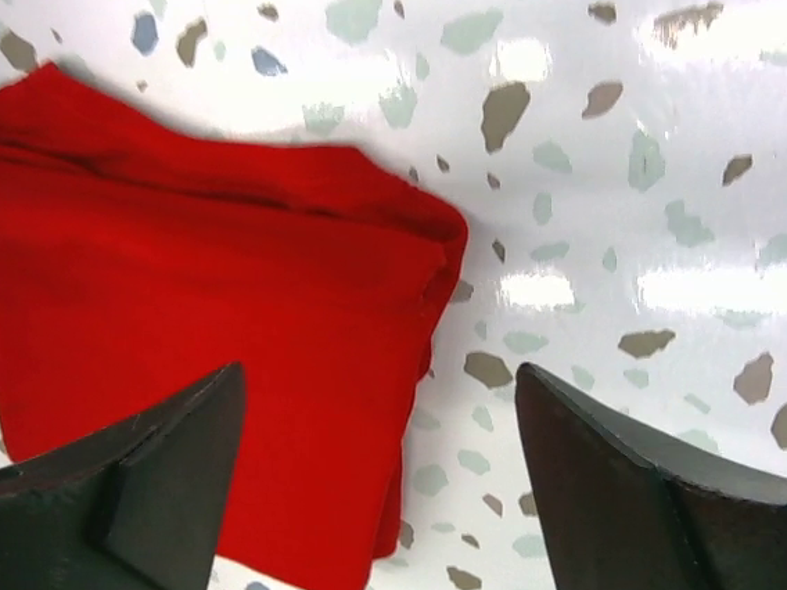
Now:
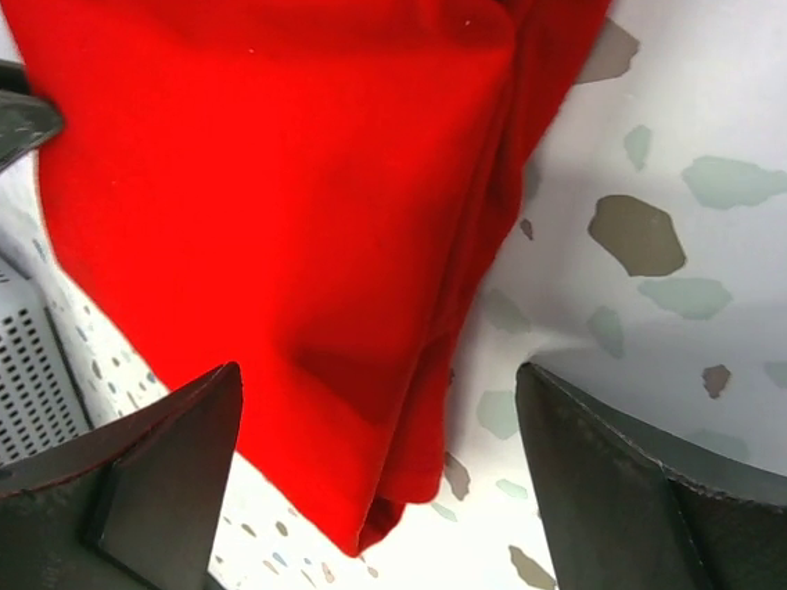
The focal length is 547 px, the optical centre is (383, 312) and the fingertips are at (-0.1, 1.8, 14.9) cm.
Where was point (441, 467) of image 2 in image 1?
[399, 525]
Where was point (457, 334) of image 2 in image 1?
[402, 438]
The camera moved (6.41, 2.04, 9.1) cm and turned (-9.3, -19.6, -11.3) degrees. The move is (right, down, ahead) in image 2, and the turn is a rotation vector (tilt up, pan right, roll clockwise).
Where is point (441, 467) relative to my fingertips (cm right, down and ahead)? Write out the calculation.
Match in image 1: (399, 525)
Lens distortion: small
With the camera's turn undone = (399, 525) rotated by (9.3, 19.6, 11.3) degrees = (554, 455)
Disparity in x = 554 - 441 = 113 px
Pixels from centre = 554 - 383 = 171 px
Depth = (focal length * move right - pixels from centre * move ahead) / disparity = (547 * 6.41 - 171 * 9.1) / 113 = (3506.27 - 1556.1) / 113 = 1950.17 / 113 = 17.3 cm
Right of the camera = (x - centre x) * depth / focal length = (441 - 383) * 17.3 / 547 = 1.8 cm
Down from the camera = (y - centre y) * depth / focal length = (467 - 312) * 17.3 / 547 = 4.9 cm
Offset = (right, down, depth) - fingertips = (1.8, 4.9, 17.3) - (-0.1, 1.8, 14.9) = (1.9, 3.1, 2.4) cm
Between the fingers? no
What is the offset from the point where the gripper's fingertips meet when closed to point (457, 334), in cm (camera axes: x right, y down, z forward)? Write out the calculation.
Match in image 1: (402, 438)
Lens distortion: small
With the camera's turn undone = (402, 438) rotated by (9.3, 19.6, 11.3) degrees = (577, 372)
Disparity in x = 577 - 457 = 120 px
Pixels from centre = 577 - 383 = 194 px
Depth = (focal length * move right - pixels from centre * move ahead) / disparity = (547 * 6.41 - 194 * 9.1) / 120 = (3506.27 - 1765.4) / 120 = 1740.87 / 120 = 14.5 cm
Right of the camera = (x - centre x) * depth / focal length = (457 - 383) * 14.5 / 547 = 2.0 cm
Down from the camera = (y - centre y) * depth / focal length = (334 - 312) * 14.5 / 547 = 0.6 cm
Offset = (right, down, depth) - fingertips = (2.0, 0.6, 14.5) - (-0.1, 1.8, 14.9) = (2.1, -1.2, -0.4) cm
Between the fingers? maybe
